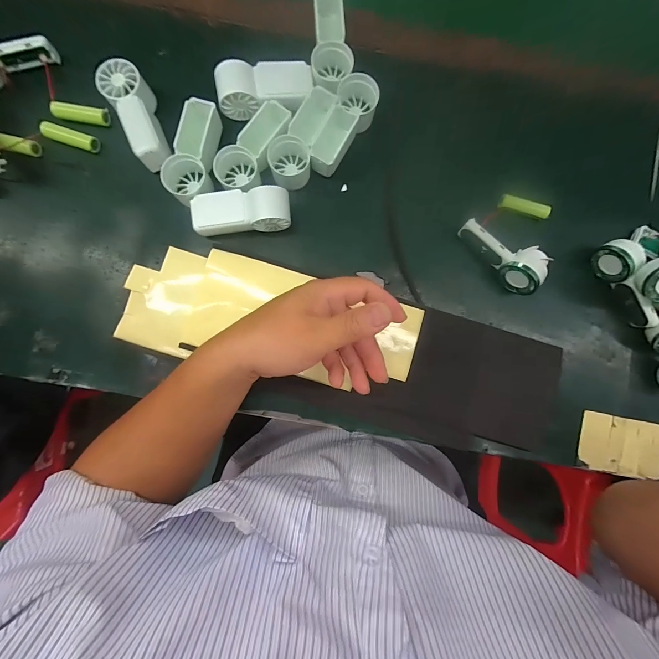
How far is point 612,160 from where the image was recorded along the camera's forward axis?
1.172 feet

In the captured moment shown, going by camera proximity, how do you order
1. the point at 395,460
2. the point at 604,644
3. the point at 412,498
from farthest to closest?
the point at 395,460
the point at 412,498
the point at 604,644

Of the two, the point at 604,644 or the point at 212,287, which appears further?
the point at 212,287

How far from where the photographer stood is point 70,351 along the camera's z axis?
317 mm

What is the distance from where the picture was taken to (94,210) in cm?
32.1

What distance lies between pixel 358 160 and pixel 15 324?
389 millimetres

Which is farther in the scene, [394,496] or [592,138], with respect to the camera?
[592,138]

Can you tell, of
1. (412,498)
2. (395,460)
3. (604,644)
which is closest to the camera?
(604,644)

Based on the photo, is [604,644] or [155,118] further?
[155,118]

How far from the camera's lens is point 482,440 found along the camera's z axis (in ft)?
1.063

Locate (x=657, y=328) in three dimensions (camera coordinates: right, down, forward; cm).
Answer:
(32.4, -0.1, 31.2)

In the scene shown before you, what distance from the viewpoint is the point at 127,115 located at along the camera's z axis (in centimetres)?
29.3

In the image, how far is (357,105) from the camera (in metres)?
0.330

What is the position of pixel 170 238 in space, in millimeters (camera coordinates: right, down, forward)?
(-161, -92, 321)

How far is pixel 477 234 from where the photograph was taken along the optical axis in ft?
1.018

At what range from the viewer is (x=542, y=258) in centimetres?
30.1

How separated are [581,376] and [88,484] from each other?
0.471 meters

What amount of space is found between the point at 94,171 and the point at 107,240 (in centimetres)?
7.5

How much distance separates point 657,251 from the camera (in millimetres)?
324

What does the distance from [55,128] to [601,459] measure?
65.2 centimetres

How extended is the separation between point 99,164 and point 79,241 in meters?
0.083

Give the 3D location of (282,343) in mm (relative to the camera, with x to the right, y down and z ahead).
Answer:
(-33, 10, 222)

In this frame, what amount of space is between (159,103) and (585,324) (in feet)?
1.634
